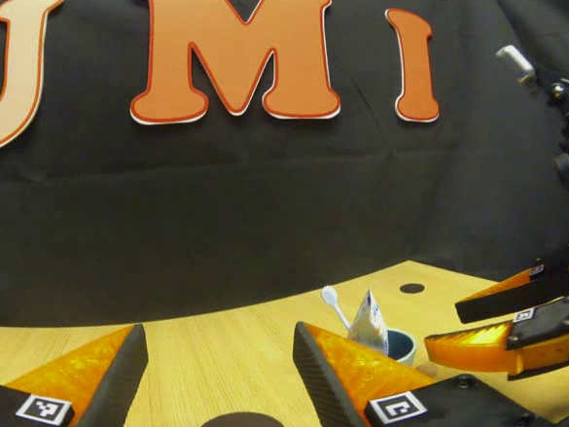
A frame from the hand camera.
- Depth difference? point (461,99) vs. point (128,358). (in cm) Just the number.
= 61.5
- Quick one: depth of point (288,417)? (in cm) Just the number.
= 29.6
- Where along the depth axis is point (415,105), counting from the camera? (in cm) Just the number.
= 64.2
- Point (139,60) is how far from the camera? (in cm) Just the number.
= 37.9
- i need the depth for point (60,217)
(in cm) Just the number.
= 39.2
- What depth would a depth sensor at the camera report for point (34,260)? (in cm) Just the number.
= 38.5
